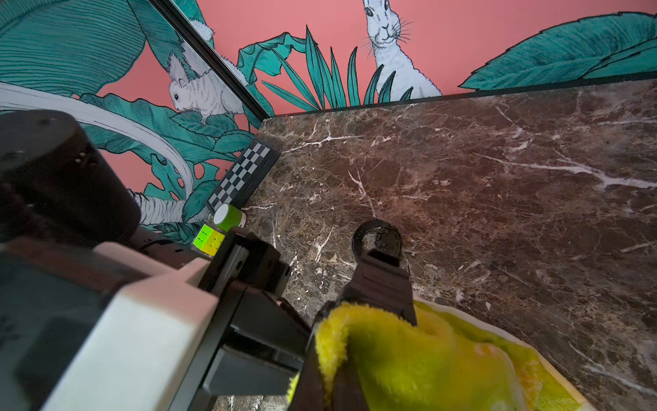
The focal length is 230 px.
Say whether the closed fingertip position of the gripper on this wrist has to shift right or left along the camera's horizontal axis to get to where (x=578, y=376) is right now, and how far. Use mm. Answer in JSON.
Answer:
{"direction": "right", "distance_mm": 240}

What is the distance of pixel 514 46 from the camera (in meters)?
0.360

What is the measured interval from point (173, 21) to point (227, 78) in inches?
6.77

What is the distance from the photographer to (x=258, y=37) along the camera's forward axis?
1.872 feet

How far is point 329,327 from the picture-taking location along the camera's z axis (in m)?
0.078

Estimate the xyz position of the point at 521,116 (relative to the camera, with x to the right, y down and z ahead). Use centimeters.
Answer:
(30.1, -13.5, 35.3)

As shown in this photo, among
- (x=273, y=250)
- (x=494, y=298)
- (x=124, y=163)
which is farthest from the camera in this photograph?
(x=124, y=163)

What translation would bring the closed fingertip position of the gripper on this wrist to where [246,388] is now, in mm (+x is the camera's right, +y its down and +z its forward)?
(-37, 26, 11)

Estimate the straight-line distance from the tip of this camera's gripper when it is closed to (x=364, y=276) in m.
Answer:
0.035

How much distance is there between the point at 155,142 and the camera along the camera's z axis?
2.098 feet

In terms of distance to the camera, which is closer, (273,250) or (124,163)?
(273,250)

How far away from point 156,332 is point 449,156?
43.2 cm

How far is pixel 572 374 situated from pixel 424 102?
1.413 ft

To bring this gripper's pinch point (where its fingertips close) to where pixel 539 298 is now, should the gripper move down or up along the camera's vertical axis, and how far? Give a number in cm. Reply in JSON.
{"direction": "down", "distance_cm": 4.0}

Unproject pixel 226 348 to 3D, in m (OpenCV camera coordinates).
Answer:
(-0.047, 0.061, 0.109)

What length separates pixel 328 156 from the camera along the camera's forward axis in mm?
549

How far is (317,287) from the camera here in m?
0.409

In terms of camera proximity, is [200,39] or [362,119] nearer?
[362,119]

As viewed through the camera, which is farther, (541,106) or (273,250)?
(541,106)

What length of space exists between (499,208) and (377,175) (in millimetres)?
200

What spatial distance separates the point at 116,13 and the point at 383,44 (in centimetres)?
62.5

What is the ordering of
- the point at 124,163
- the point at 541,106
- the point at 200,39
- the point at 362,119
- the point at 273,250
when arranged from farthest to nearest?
the point at 200,39
the point at 124,163
the point at 362,119
the point at 541,106
the point at 273,250

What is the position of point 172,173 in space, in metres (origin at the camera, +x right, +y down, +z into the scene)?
(-0.451, -0.105, 0.682)

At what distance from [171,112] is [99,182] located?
0.678 metres

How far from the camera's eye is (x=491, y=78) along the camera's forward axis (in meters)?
0.411

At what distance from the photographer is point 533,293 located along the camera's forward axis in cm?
25.9

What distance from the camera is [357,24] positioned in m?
0.441
